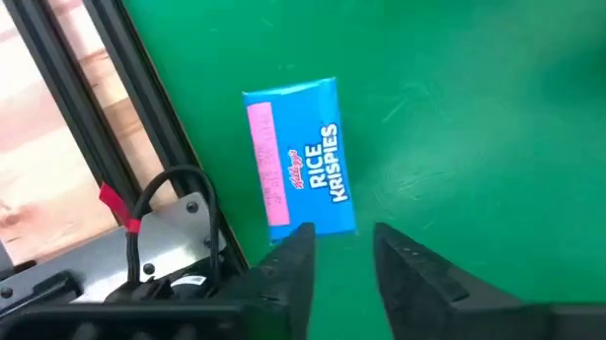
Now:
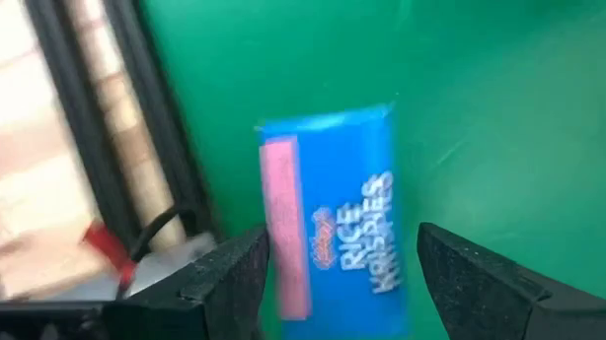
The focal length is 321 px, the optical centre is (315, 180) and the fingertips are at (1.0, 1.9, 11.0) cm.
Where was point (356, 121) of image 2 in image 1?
[310, 87]
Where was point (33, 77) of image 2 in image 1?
[19, 57]
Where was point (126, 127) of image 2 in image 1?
[113, 102]
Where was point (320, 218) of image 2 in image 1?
[294, 153]
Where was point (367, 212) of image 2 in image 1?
[326, 147]
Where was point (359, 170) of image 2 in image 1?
[318, 120]
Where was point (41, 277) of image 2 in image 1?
[44, 244]
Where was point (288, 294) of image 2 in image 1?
[274, 208]
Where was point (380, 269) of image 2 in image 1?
[337, 185]
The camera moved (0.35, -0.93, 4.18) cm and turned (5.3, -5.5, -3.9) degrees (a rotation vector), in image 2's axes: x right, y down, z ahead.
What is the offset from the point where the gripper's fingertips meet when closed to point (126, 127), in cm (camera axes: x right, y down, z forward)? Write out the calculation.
Match in image 1: (113, 102)
Lens distortion: small
Corrected for the turn = (113, 102) rotated by (-5.3, 5.5, 3.9) degrees = (161, 124)
Shift in x = 161 - 126 = 35 px
Pixels from centre = 161 - 315 = -154 px
Depth = (focal length × move right - pixels from centre × move ahead) / shift = (321 × 0.35 - (-154) × 4.18) / 35 = (112.35 - (-643.72)) / 35 = 756.07 / 35 = 21.6 cm
Right of the camera ≈ -12.9 cm
Down from the camera ≈ -3.6 cm
Offset = (right, down, depth) - fingertips = (-12.9, -3.6, 21.6) - (1.0, 1.9, 11.0) = (-13.9, -5.5, 10.6) cm
Would closing now pinch that exact spot? no
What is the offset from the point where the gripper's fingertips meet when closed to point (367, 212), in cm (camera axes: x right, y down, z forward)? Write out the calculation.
Match in image 1: (326, 147)
Lens distortion: small
Corrected for the turn = (326, 147) rotated by (-5.3, 5.5, 3.9) degrees = (358, 179)
Shift in y = 179 - 212 = -33 px
Pixels from centre = 179 - 180 = -1 px
Depth = (focal length × move down - pixels from centre × move ahead) / shift = (321 × (-0.93) - (-1) × 4.18) / (-33) = (-298.53 - (-4.18)) / (-33) = -294.35 / (-33) = 8.9 cm
Right of the camera = (x - centre x) × depth / focal length = (367 - 315) × 8.9 / 321 = 1.4 cm
Down from the camera = (y - centre y) × depth / focal length = (212 - 180) × 8.9 / 321 = 0.9 cm
Offset = (right, down, depth) - fingertips = (1.4, 0.9, 8.9) - (1.0, 1.9, 11.0) = (0.4, -1.0, -2.1) cm
Would closing now pinch that exact spot? maybe
